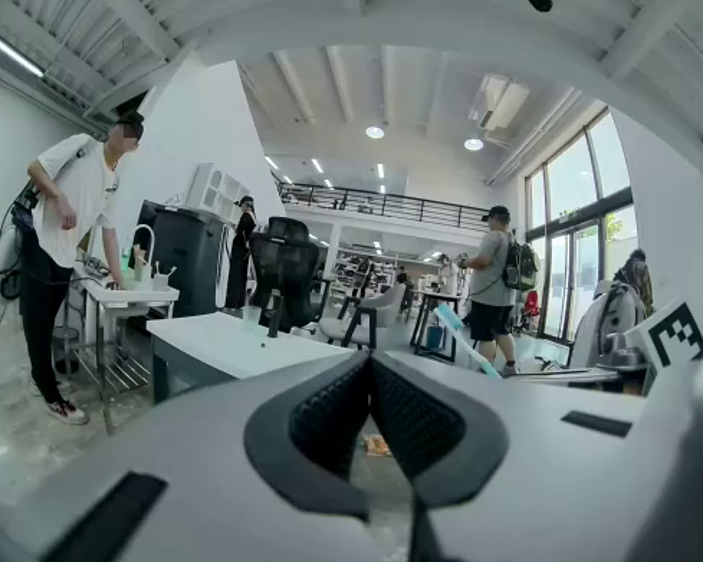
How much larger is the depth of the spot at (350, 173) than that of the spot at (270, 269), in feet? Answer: 16.8ft
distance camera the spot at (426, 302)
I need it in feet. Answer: 8.7ft
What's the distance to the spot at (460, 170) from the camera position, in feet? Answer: 19.0ft
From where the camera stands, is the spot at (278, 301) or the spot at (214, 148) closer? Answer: the spot at (278, 301)
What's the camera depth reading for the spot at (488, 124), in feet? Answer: 12.7ft
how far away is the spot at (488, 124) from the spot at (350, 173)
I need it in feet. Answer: 14.5ft
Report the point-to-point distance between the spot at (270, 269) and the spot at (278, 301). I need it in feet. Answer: 2.1ft
